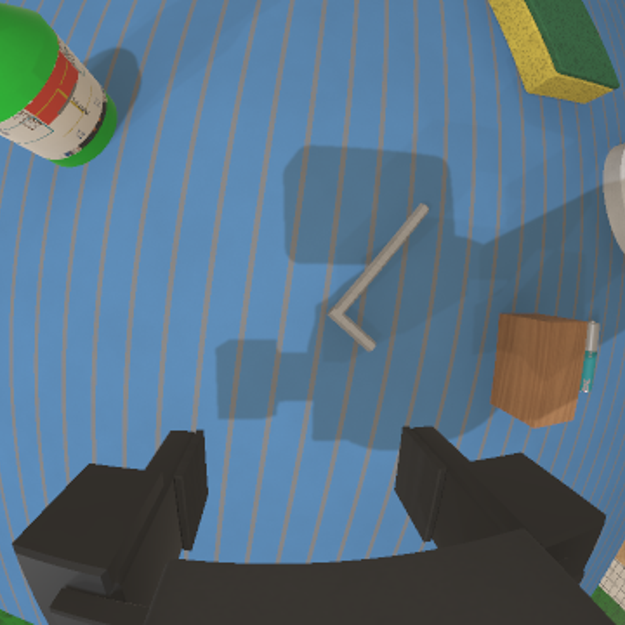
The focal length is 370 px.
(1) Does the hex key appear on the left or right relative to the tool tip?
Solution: Right
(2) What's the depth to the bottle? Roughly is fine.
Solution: Around 3 in
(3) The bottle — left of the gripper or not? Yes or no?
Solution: Yes
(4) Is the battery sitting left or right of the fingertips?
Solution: Right
